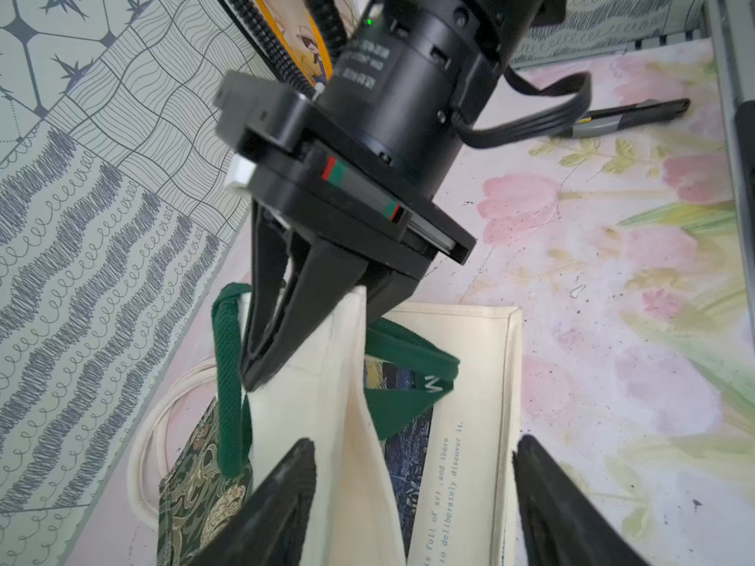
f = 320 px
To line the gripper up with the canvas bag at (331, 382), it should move 3.1 cm to the left and 0.2 cm up.
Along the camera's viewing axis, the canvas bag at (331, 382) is 11.7 cm out.
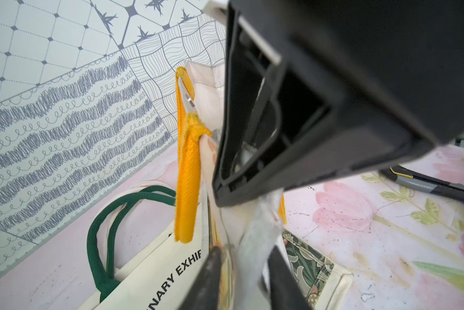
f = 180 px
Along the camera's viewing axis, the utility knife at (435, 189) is 31.4 cm out.
